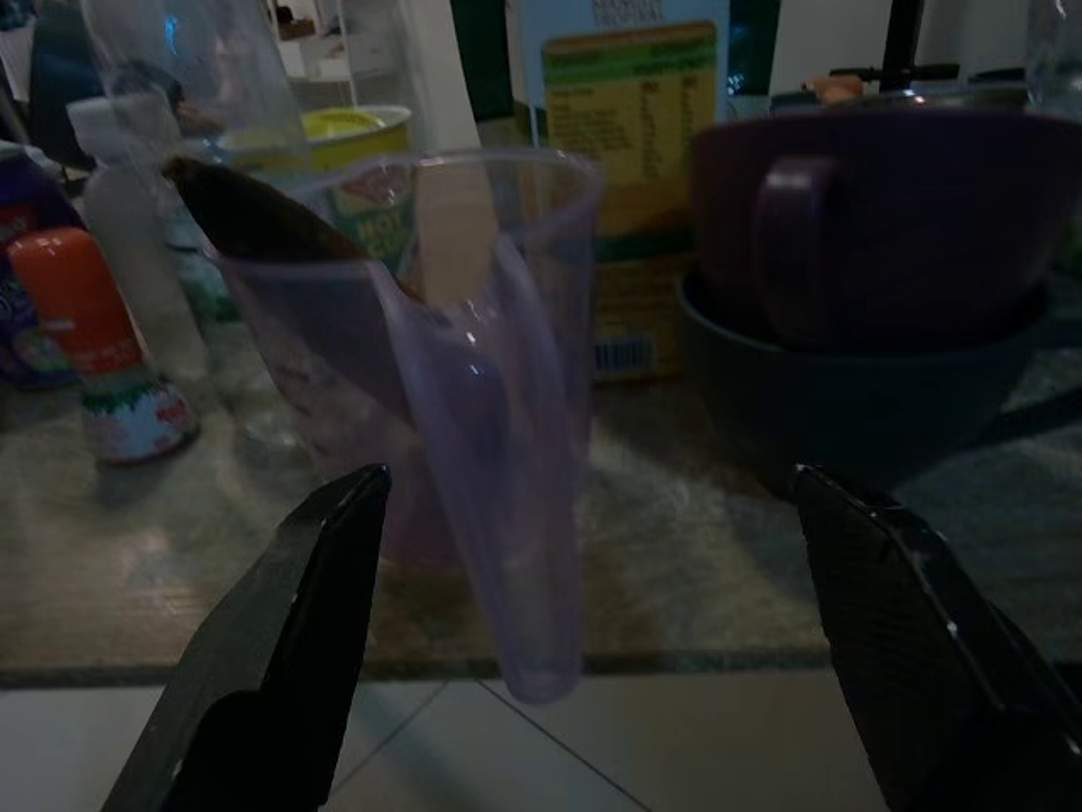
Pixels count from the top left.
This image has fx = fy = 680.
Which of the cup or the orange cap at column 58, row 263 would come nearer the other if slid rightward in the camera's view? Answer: the orange cap
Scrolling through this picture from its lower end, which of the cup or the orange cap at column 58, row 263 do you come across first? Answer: the cup
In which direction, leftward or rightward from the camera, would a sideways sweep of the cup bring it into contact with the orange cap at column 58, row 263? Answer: leftward
